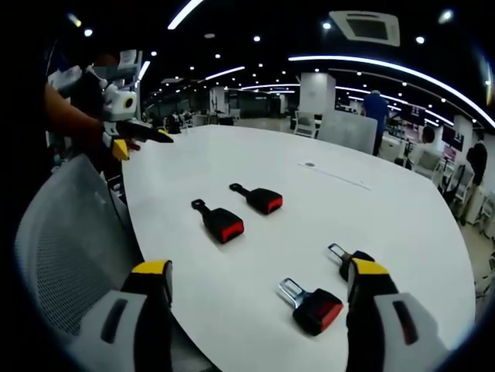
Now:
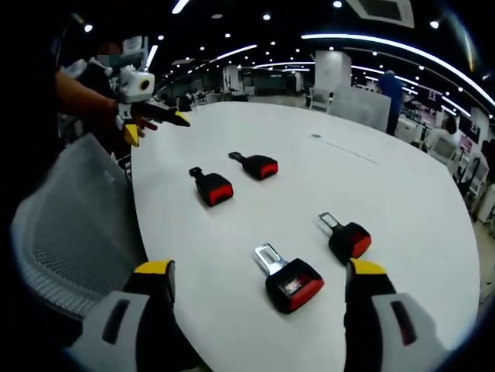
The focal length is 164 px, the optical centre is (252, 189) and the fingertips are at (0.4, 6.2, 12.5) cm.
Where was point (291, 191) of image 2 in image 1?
[298, 224]
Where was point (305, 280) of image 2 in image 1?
[329, 306]
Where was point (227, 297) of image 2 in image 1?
[257, 330]
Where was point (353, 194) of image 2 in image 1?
[352, 222]
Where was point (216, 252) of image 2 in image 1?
[238, 289]
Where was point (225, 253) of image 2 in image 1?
[247, 289]
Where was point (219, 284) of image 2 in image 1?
[247, 320]
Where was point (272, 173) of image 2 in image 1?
[277, 207]
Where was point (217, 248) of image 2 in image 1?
[238, 285]
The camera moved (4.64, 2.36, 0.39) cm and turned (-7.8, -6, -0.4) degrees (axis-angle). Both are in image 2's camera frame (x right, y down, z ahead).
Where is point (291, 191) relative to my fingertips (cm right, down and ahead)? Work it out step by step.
In image 1: (298, 224)
Lens distortion: small
With the camera's turn undone = (298, 224) rotated by (7.8, 6, 0.4) degrees = (316, 202)
Disparity in x = 316 - 291 = 25 px
Pixels from centre = 316 - 252 = 64 px
Depth = (focal length * move right - pixels from centre * move ahead) / disparity = (164 * 4.64 - 64 * 0.39) / 25 = (760.96 - 24.96) / 25 = 736 / 25 = 29.4 cm
Right of the camera: about 7.2 cm
Down from the camera: about 0.2 cm
From the fingertips = (right, down, depth) - fingertips = (7.2, 0.2, 29.4) - (0.4, 6.2, 12.5) = (6.8, -6.0, 16.9) cm
Between the fingers? no
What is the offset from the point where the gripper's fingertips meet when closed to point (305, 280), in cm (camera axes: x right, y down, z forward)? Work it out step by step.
In image 1: (329, 306)
Lens distortion: too large to triangulate
Depth by eye: about 13.2 cm
Right of the camera: about 5.0 cm
Down from the camera: about 8.5 cm
From the fingertips = (right, down, depth) - fingertips = (5.0, 8.5, 13.2) - (0.4, 6.2, 12.5) = (4.6, 2.3, 0.7) cm
Between the fingers? no
